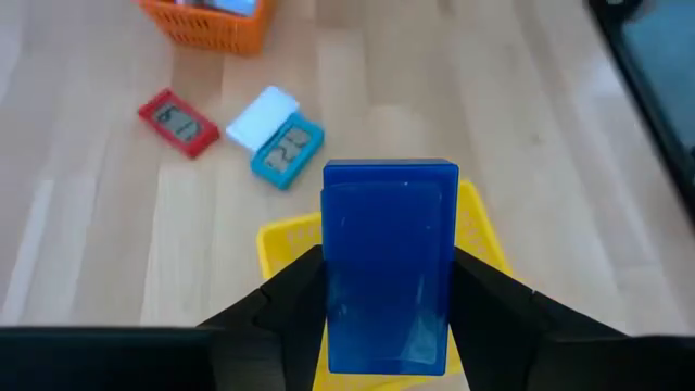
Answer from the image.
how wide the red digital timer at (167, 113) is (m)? 0.033
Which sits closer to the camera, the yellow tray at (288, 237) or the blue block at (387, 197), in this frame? blue block
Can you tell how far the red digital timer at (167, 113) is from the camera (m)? 0.305
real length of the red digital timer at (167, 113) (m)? 0.065
